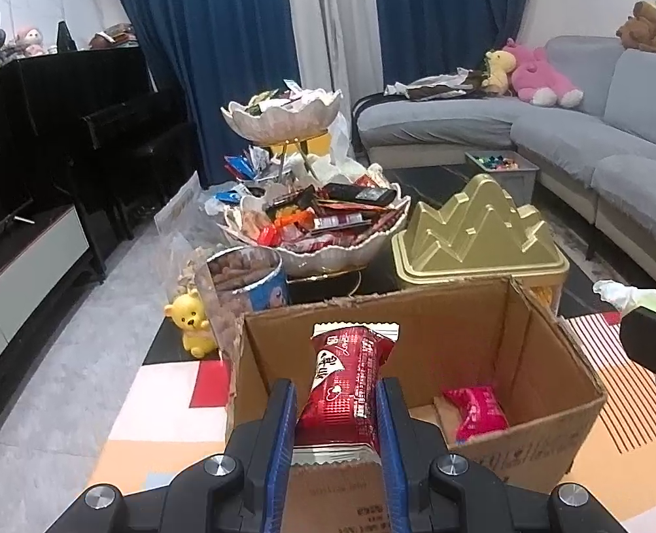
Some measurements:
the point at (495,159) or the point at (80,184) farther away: the point at (495,159)
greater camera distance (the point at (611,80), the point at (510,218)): the point at (611,80)
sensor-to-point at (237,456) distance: 0.08 m
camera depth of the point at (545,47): 2.23 m
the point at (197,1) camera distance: 2.12 m
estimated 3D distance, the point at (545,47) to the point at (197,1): 2.38 m
